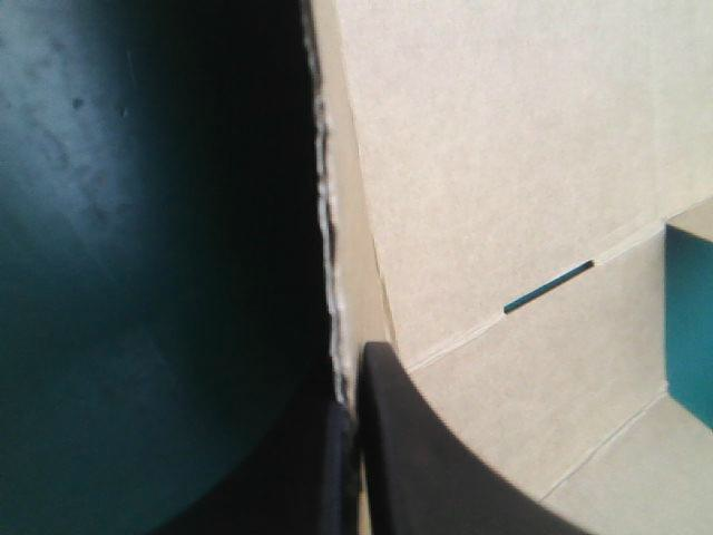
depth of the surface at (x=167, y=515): 0.174 m
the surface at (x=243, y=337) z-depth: 0.178 m
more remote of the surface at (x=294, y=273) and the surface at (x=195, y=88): The surface at (x=294, y=273)
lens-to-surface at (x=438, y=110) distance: 0.205 m
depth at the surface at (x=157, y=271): 0.160 m
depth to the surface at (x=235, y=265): 0.172 m
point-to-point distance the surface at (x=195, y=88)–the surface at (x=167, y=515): 0.131 m
